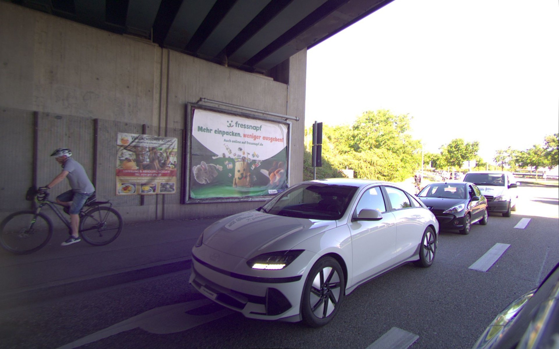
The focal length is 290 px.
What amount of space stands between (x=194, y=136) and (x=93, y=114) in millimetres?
2414

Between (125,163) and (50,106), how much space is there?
6.12ft

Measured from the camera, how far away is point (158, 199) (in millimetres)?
7695

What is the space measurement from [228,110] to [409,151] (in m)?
54.8

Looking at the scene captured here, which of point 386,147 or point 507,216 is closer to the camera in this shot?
point 507,216

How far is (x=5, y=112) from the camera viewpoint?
18.9ft

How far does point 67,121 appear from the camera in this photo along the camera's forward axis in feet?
21.0

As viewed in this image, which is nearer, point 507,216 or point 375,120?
point 507,216

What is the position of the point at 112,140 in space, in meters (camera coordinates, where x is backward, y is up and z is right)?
(-6.96, 0.72, -3.93)

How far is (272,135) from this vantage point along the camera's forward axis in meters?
9.95

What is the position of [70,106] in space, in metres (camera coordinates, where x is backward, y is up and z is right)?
(-6.43, 1.38, -4.57)

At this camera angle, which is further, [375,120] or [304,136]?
[375,120]

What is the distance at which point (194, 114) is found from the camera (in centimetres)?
815

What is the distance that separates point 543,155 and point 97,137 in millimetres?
73189

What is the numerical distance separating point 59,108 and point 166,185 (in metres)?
2.86

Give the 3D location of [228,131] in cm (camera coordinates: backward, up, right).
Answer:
(-886, 117, -145)

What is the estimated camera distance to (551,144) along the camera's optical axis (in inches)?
1855

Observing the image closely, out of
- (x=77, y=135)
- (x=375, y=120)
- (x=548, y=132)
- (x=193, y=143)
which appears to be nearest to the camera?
(x=77, y=135)

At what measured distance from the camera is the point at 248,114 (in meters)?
9.28

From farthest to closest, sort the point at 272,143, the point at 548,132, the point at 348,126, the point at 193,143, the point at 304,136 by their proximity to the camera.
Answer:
the point at 348,126 → the point at 548,132 → the point at 304,136 → the point at 272,143 → the point at 193,143

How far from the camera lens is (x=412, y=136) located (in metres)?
57.2

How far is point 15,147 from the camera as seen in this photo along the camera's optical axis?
587 cm

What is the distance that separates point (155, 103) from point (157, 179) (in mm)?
1928
